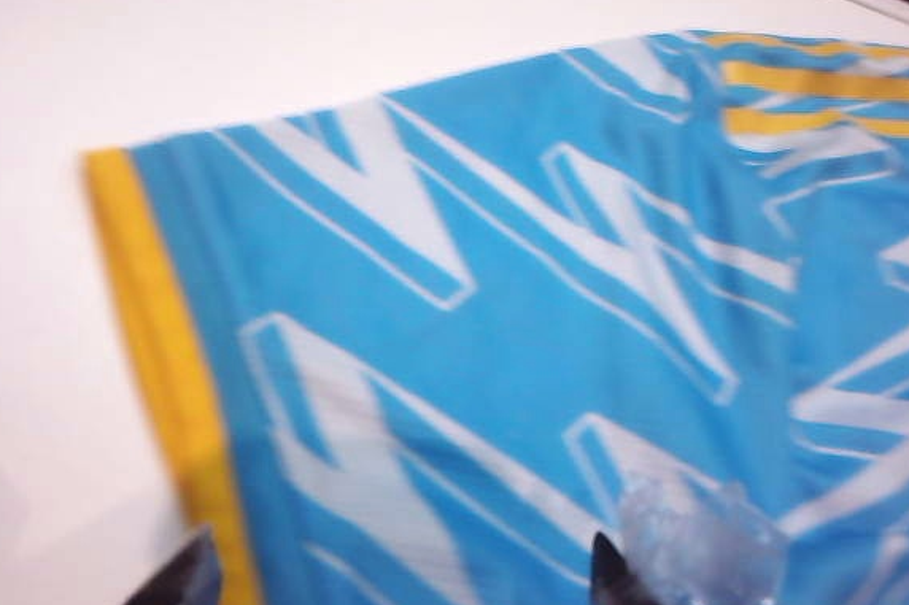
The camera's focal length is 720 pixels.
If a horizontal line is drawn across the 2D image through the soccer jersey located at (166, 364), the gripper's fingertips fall below it.
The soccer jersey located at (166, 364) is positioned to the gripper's left.
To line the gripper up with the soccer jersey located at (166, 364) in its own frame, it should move 0.07 meters left and 0.03 meters down.
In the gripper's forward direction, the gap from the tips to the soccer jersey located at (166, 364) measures 0.08 meters.
